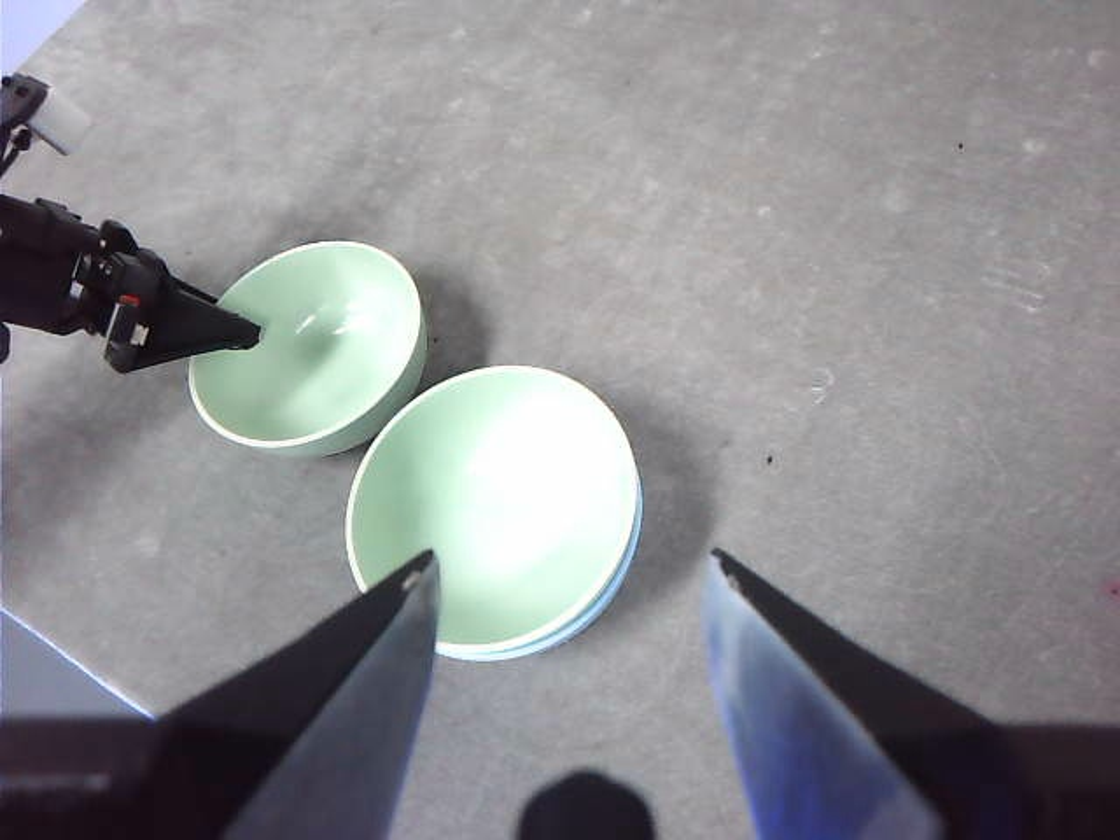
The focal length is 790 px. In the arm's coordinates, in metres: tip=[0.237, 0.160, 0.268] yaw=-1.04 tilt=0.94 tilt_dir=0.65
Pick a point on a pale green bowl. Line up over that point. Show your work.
Pale green bowl: pixel (336, 363)
Going straight down, the gripper lands at: (661, 786)
Error right in the picture ≈ -0.187 m
Error up in the picture ≈ 0.241 m
Picture right, in the arm's axes = (cos(yaw), sin(yaw)) = (cos(-1.04), sin(-1.04)) = (0.506, -0.862)
Picture up, in the arm's axes = (-sin(yaw), cos(yaw)) = (0.862, 0.506)
Move = error right × picture right + error up × picture up = -0.187 × (0.506, -0.862) + 0.241 × (0.862, 0.506) = (0.113, 0.283) m
New position = tip + move = (0.237, 0.160) + (0.113, 0.283) = (0.350, 0.443) m
Length of the move = √(0.113² + 0.283²) = 0.305 m
Lined up to begin with (within 0.02 m)? 0.305 ≥ 0.02, so no
